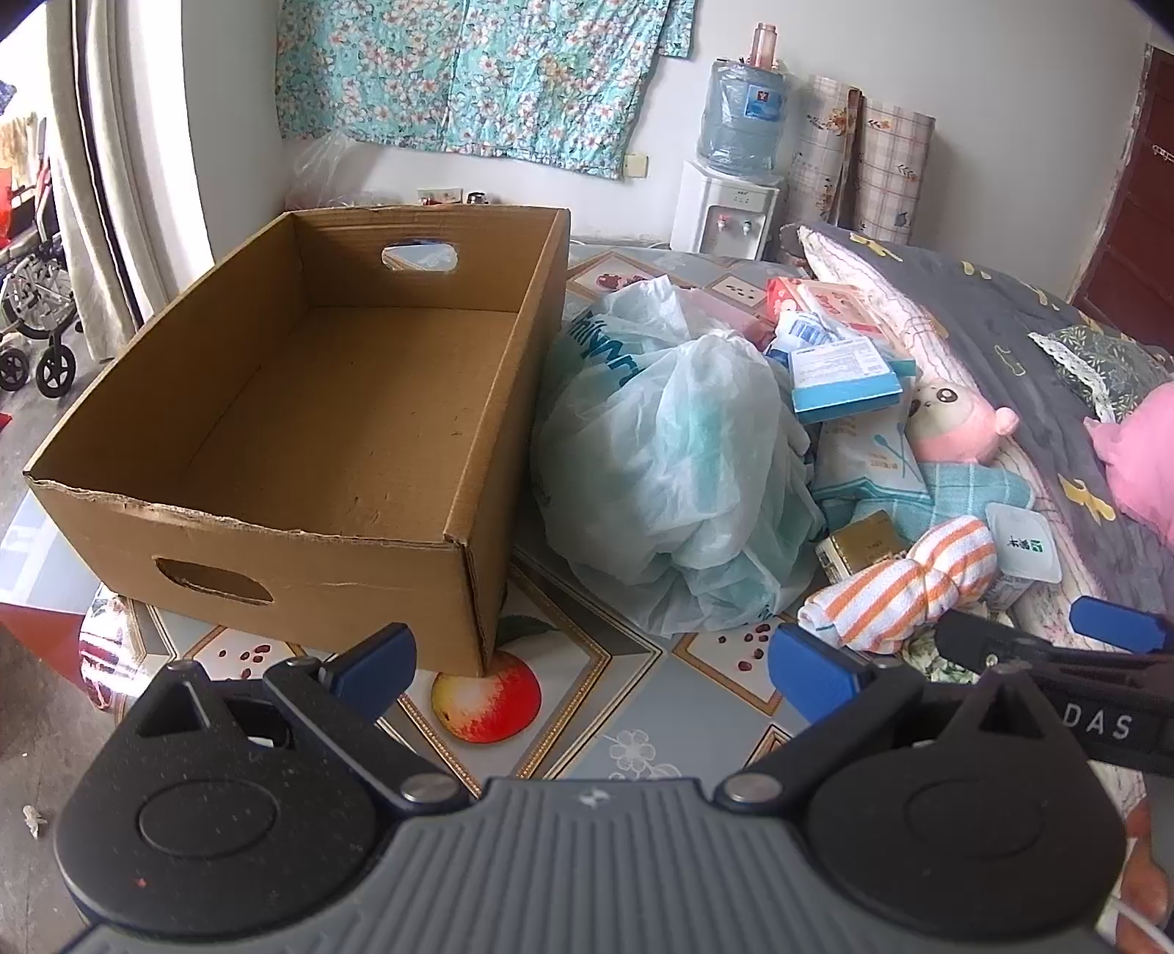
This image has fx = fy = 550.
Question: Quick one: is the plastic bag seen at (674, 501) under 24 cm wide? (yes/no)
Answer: Yes.

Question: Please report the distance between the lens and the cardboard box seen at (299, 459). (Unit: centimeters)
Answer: 37.7

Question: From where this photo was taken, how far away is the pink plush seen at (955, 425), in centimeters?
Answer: 35.7

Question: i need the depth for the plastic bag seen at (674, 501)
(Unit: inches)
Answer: 11.0

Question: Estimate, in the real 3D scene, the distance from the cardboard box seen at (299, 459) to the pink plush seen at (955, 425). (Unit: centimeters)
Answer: 50.2

